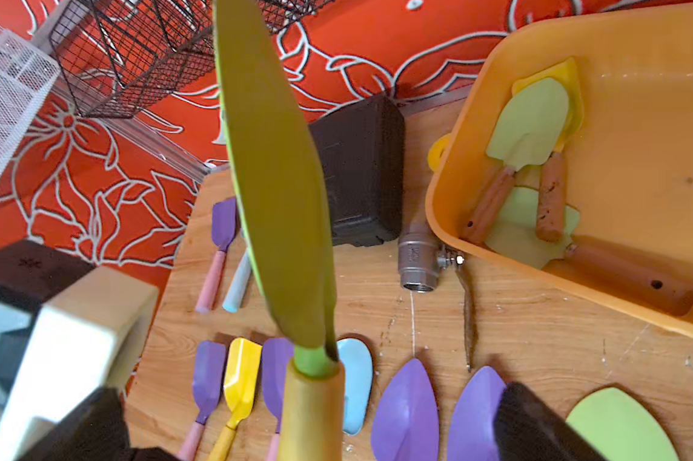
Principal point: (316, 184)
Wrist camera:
Question: Measured from the gripper fingertips, where does the shovel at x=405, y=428 sit? Use centimeters and the camera axes x forward, y right, z up, and give x, y, z.
Answer: 29.9, 9.2, -17.7

Question: how far away is the brown handle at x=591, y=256 from the gripper's fingertips in x, y and z? use centimeters and camera axes x forward, y right, z up, measuring from the fingertips.
Answer: 25.1, 23.9, -1.3

